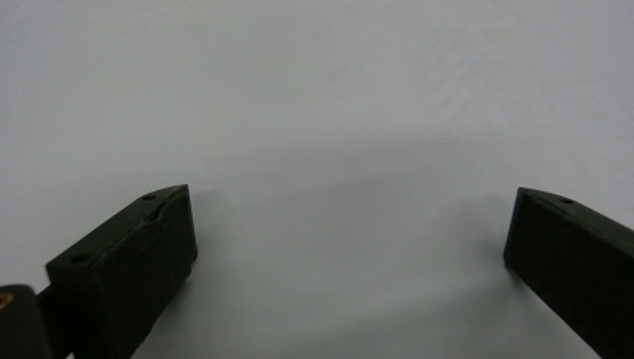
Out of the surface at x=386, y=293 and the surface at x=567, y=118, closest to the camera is the surface at x=386, y=293.
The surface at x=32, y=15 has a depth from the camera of 160 mm.
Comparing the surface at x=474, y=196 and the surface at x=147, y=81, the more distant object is the surface at x=147, y=81.
